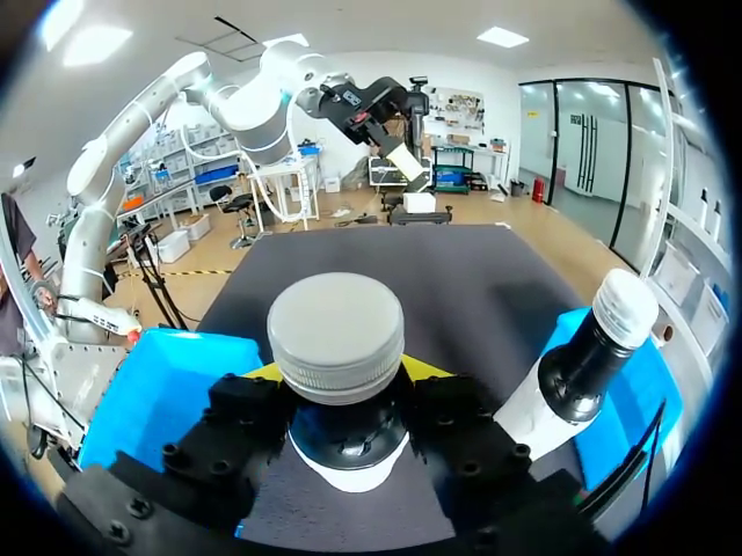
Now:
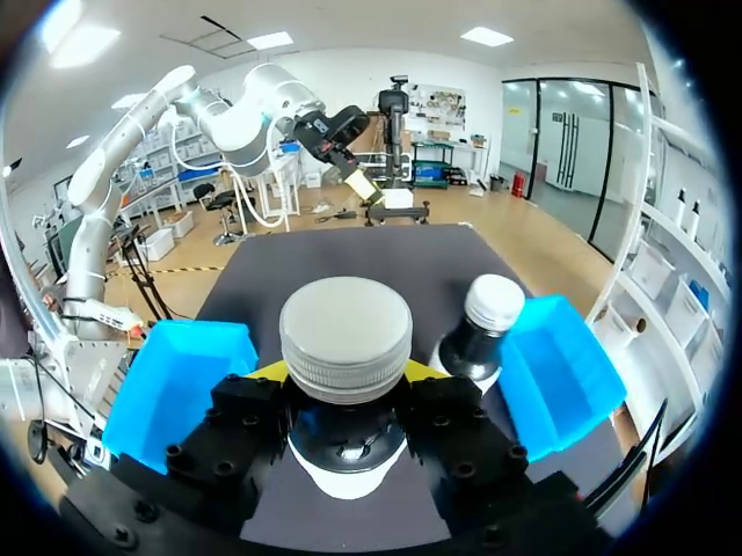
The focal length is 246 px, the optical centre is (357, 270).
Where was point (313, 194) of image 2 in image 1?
[333, 198]
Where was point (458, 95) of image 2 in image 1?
[476, 98]
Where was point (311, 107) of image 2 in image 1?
[339, 79]
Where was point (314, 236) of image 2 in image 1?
[334, 236]
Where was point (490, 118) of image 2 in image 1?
[509, 122]
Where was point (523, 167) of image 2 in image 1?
[542, 172]
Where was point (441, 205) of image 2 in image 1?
[463, 210]
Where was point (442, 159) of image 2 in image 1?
[462, 163]
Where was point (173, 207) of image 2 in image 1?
[189, 210]
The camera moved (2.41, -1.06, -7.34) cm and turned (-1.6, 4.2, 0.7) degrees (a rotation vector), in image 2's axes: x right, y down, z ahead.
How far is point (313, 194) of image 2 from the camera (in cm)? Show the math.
In image 1: (333, 198)
Lens distortion: small
With the camera's turn undone = (333, 198) rotated by (1.6, -4.2, -0.7) degrees = (313, 190)
Shift in y = 190 - 194 = -4 px, too small to triangulate
Depth by eye ≈ 342.4 cm
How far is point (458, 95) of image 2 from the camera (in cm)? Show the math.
In image 1: (476, 98)
Lens distortion: too large to triangulate
Depth by eye ≈ 324.5 cm
